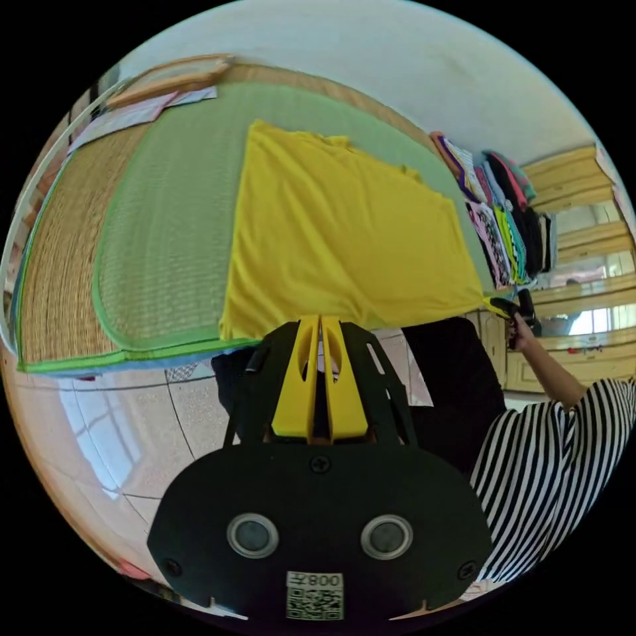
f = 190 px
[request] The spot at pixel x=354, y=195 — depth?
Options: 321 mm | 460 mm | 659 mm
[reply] 321 mm
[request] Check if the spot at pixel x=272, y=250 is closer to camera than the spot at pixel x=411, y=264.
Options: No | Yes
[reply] Yes
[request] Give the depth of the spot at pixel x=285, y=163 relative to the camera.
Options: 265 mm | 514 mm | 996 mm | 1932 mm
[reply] 265 mm
